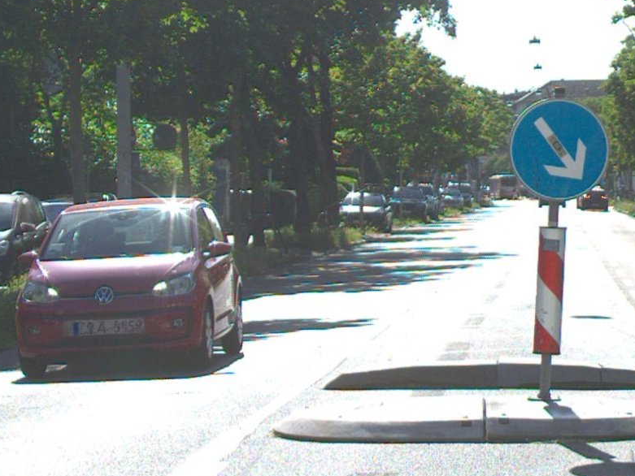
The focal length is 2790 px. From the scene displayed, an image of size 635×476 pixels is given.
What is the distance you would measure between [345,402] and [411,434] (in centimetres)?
330

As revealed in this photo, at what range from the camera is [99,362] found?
79.0 ft

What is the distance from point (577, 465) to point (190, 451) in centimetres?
243

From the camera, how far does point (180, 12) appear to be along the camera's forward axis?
3635 cm

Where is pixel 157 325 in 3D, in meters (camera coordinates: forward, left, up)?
(23.58, 1.35, -0.73)

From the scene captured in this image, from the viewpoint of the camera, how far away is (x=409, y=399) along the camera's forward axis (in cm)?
1920

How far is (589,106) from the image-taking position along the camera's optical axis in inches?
645

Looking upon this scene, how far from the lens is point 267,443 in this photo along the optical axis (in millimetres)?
16439

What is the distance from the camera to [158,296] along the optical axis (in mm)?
23631

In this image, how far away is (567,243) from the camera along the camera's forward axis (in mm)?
16441

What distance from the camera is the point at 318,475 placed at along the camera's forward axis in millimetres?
14216

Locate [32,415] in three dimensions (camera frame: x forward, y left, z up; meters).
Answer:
(18.64, 1.89, -1.17)

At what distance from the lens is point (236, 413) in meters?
18.5

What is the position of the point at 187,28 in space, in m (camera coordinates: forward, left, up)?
(39.63, 1.85, 2.97)
